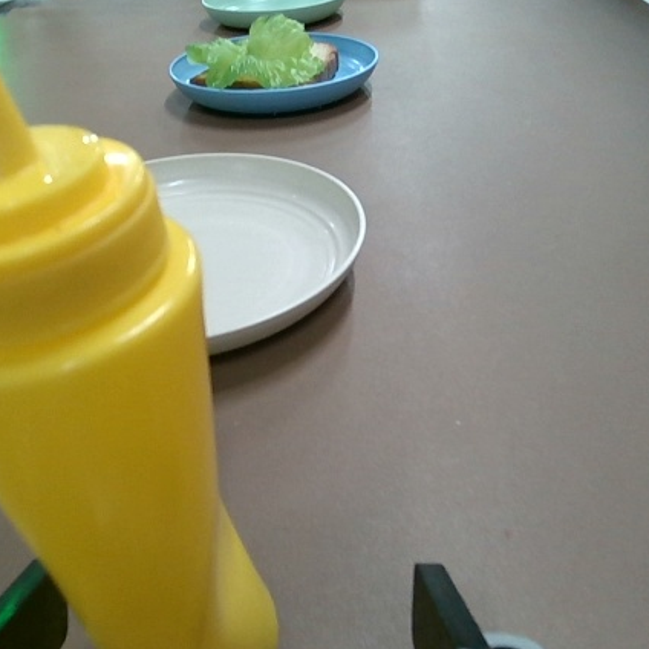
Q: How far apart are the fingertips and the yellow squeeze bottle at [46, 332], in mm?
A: Close to 117 mm.
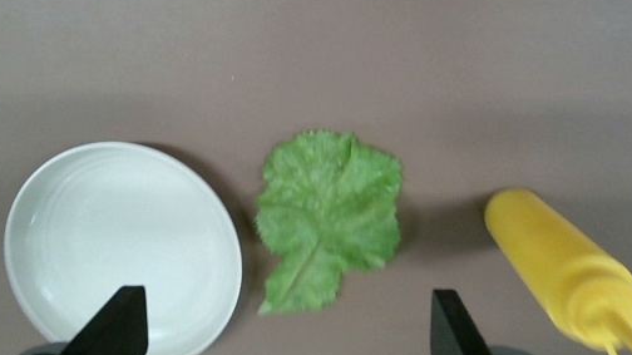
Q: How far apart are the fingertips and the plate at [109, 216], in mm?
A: Close to 309 mm.
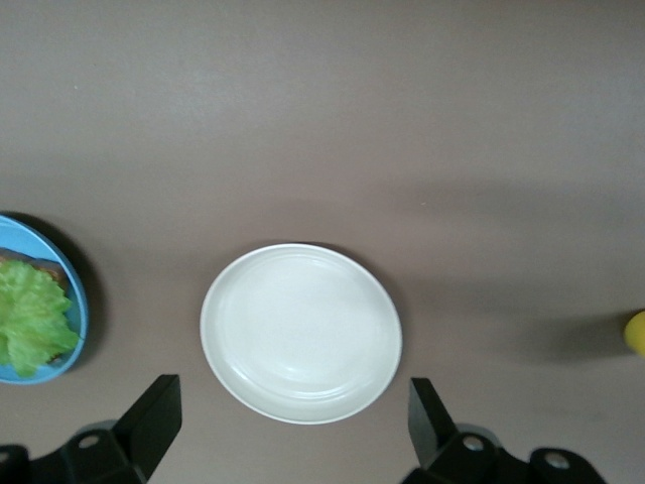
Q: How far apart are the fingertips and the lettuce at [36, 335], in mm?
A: Close to 380 mm.
